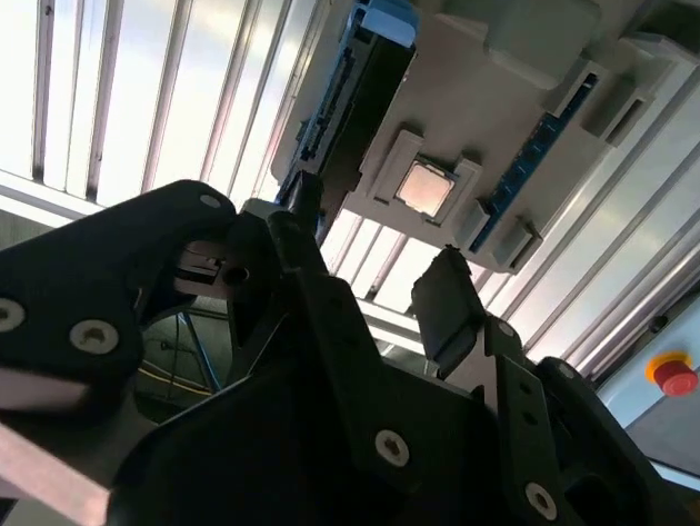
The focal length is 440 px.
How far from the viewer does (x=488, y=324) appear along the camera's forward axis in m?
0.117

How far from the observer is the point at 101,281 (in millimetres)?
71

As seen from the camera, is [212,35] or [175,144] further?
[175,144]

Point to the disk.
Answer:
(349, 118)

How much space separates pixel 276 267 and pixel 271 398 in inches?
1.39

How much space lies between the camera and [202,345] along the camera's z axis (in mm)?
1487

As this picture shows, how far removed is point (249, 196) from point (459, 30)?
186 mm

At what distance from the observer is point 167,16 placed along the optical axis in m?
0.273

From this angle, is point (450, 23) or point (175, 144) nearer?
point (450, 23)

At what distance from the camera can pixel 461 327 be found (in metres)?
0.123

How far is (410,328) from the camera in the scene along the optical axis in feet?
1.327

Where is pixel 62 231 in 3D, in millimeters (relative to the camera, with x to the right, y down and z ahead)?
(-50, -5, 76)

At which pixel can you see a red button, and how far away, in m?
(676, 376), 0.359 m

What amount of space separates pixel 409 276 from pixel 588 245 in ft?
0.480

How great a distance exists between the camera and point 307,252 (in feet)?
0.341

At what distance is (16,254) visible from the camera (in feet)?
0.224

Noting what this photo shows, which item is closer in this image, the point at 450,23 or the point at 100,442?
the point at 100,442

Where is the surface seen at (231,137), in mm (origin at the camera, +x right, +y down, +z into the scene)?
(-85, -90, 315)

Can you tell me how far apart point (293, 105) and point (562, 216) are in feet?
0.722
